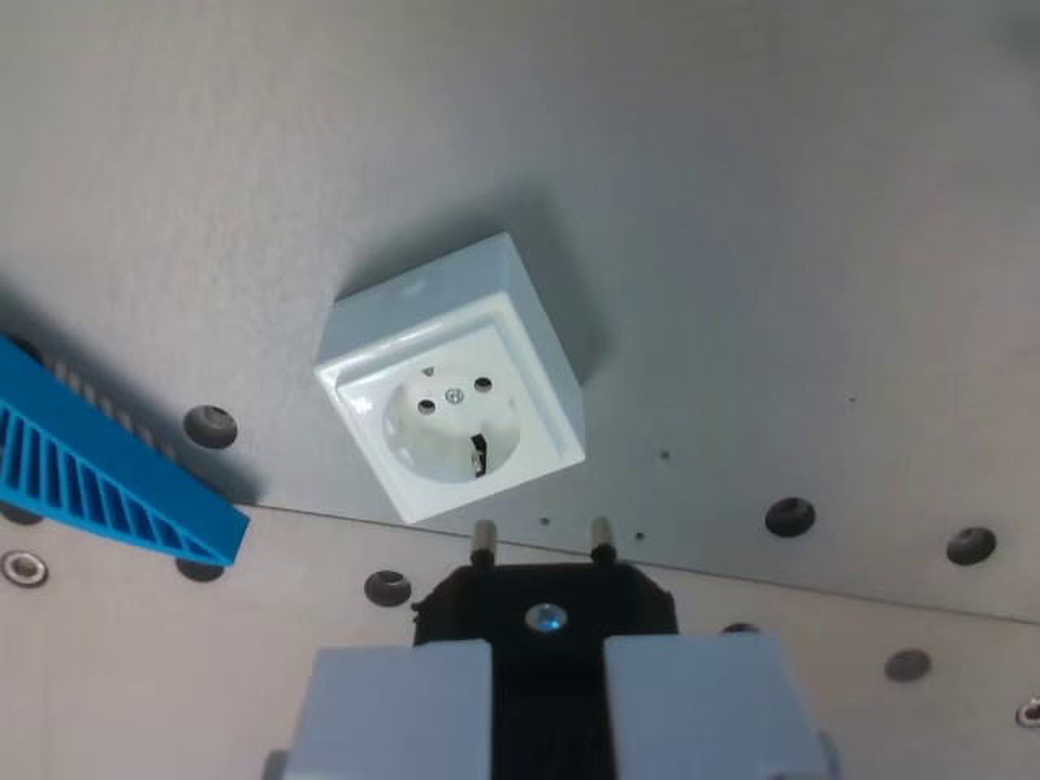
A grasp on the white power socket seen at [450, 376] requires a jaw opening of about 2.8 inches.
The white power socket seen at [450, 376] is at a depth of 11.6 inches.
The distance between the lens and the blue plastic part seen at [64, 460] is 12.3 inches.
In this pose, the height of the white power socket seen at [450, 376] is 2.1 inches.
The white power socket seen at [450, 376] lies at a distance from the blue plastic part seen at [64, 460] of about 5.0 inches.
